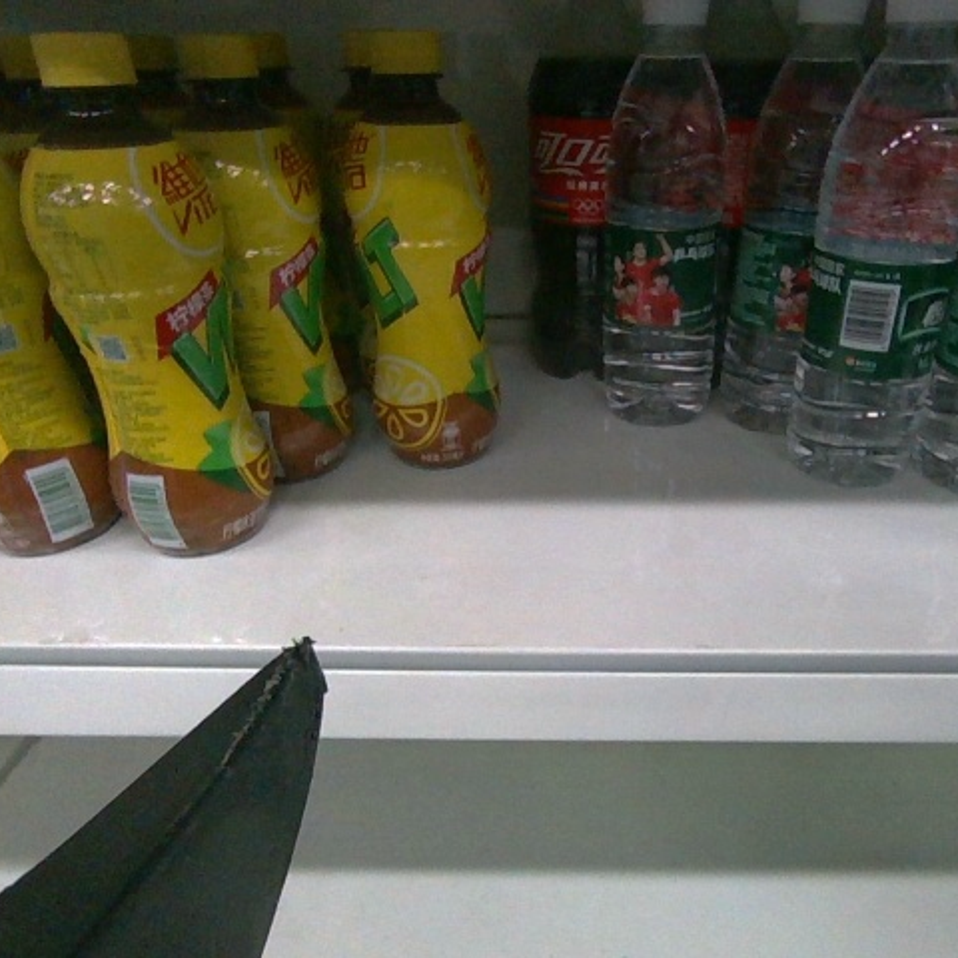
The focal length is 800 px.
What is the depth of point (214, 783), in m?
0.07
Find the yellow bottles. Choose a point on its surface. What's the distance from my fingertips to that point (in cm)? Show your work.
Where the fingertips would meet: at (644, 680), depth ≈ 10.0 cm
Yellow bottles: at (158, 298), depth ≈ 29.7 cm
Ahead = object depth - fingertip depth = 29.7 - 10.0 = 19.7 cm
Right of the fingertips ≈ -16.4 cm
Down from the fingertips ≈ -9.8 cm
Straight-line distance = √(ahead² + right² + down²) = √(19.7² + (-16.4)² + (-9.8)²) = 27.4 cm
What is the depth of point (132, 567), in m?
0.35
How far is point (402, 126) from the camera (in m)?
0.34
